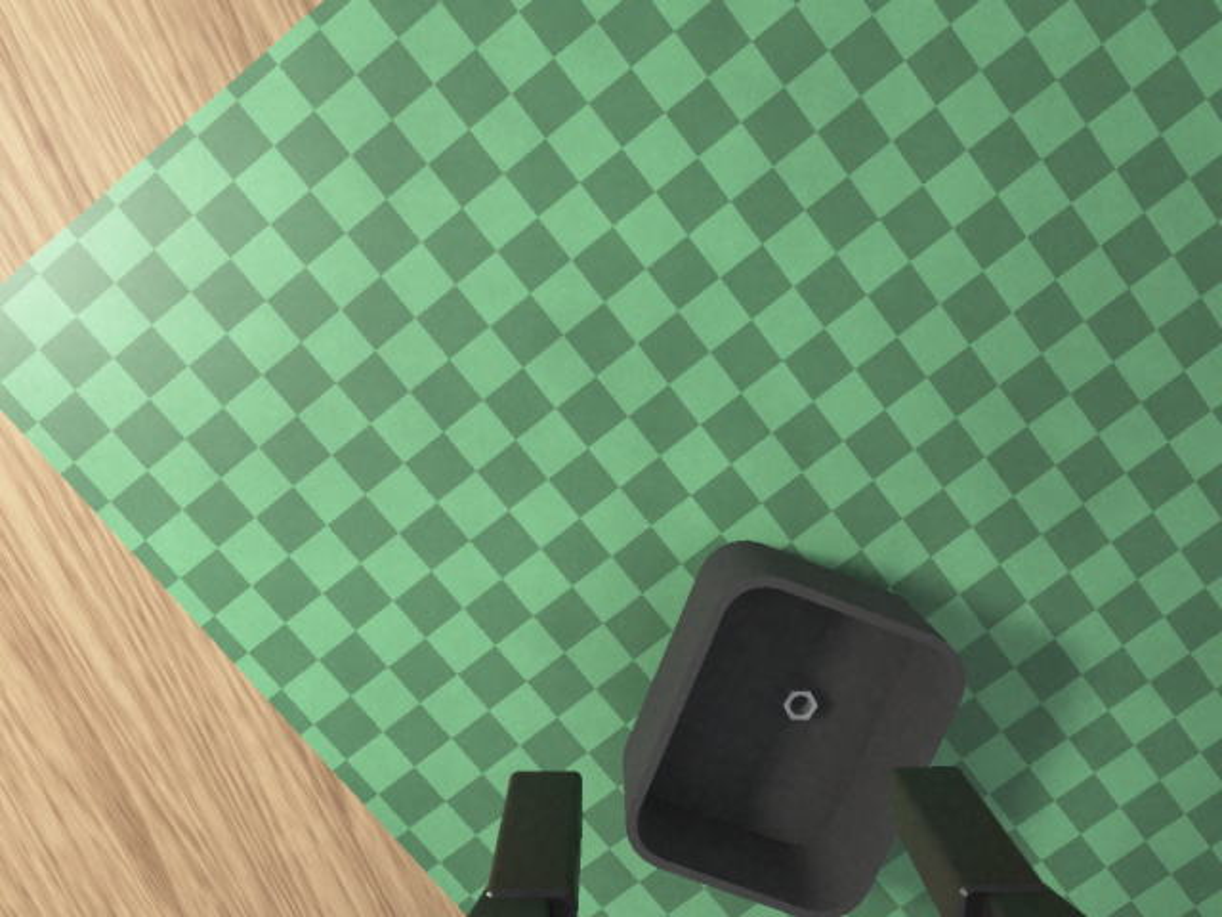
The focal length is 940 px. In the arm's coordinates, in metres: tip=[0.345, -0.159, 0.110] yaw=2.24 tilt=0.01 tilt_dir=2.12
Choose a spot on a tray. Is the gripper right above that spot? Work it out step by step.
Tray: at (764, 767)
Going straight down, the gripper lands at: (652, 485)
Error right in the image ≈ 0.037 m
Error up in the image ≈ -0.095 m
Image right, in the arm's axes = (cos(yaw), sin(yaw)) = (cos(2.24), sin(2.24)) = (-0.620, 0.784)
Image up, in the arm's axes = (-sin(yaw), cos(yaw)) = (-0.784, -0.620)
Move = error right * image right + error up * image up = 0.037 * (-0.620, 0.784) + (-0.095) * (-0.784, -0.620) = (0.052, 0.088) m
New position = tip + move = (0.345, -0.159) + (0.052, 0.088) = (0.397, -0.071) m
Length of the move = sqrt(0.052^2 + 0.088^2) = 0.102 m
Lined up (within 0.02 m)? 0.102 >= 0.02, so no
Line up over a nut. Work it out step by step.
Nut: at (804, 709)
Going straight down, the gripper lands at: (652, 485)
Error right in the image ≈ 0.049 m
Error up in the image ≈ -0.074 m
Image right, in the arm's axes = (cos(yaw), sin(yaw)) = (cos(2.24), sin(2.24)) = (-0.620, 0.784)
Image up, in the arm's axes = (-sin(yaw), cos(yaw)) = (-0.784, -0.620)
Move = error right * image right + error up * image up = 0.049 * (-0.620, 0.784) + (-0.074) * (-0.784, -0.620) = (0.028, 0.084) m
New position = tip + move = (0.345, -0.159) + (0.028, 0.084) = (0.373, -0.075) m
Length of the move = sqrt(0.028^2 + 0.084^2) = 0.089 m
Lined up already (within 0.02 m)? 0.089 >= 0.02, so no
